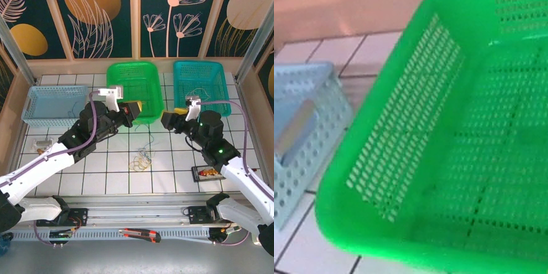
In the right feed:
Question: Roughly how far is the point at (x=528, y=53) from the green basket seen at (x=535, y=121) in the actual scene? (in centimeters)
Answer: 11.0

Question: Where along the depth axis is the point at (x=326, y=87), counting from the camera? (in centimeters)
Answer: 58.5

Question: I'm trying to figure out if the point at (x=322, y=273) or the point at (x=358, y=69) is closer to the camera. Which?
Answer: point at (x=322, y=273)

